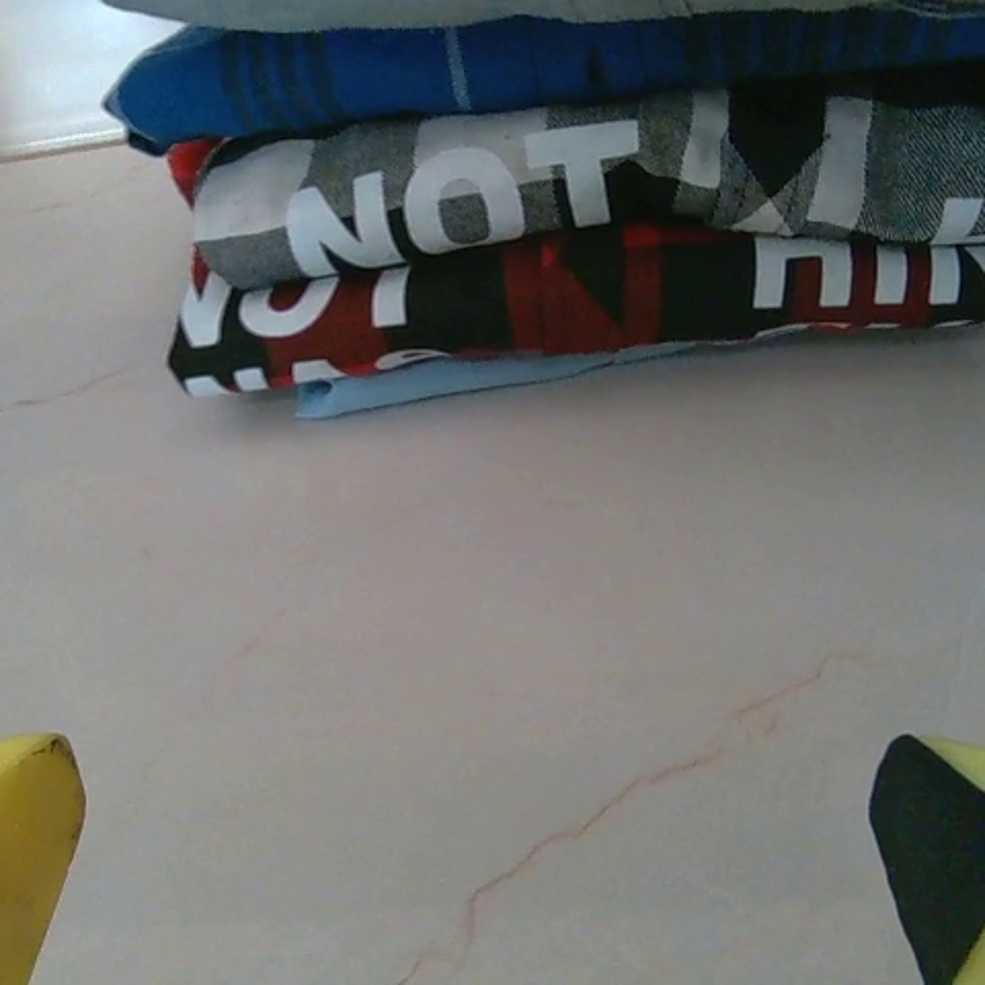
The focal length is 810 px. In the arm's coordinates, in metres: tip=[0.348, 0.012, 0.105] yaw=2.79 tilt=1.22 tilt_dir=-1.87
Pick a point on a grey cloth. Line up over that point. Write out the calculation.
Grey cloth: pixel (903, 159)
Going straight down, the gripper lands at: (537, 967)
Error right in the image: about 0.109 m
Error up in the image: about 0.165 m
Image right, in the arm's axes = (cos(yaw), sin(yaw)) = (cos(2.79), sin(2.79)) = (-0.939, 0.344)
Image up, in the arm's axes = (-sin(yaw), cos(yaw)) = (-0.344, -0.939)
Move = error right * image right + error up * image up = 0.109 * (-0.939, 0.344) + 0.165 * (-0.344, -0.939) = (-0.159, -0.117) m
Goal = tip + move = (0.348, 0.012) + (-0.159, -0.117) = (0.189, -0.105) m
Distance to move = sqrt((-0.159)^2 + (-0.117)^2) = 0.197 m
Already lined up (within 0.02 m)? 0.197 >= 0.02, so no
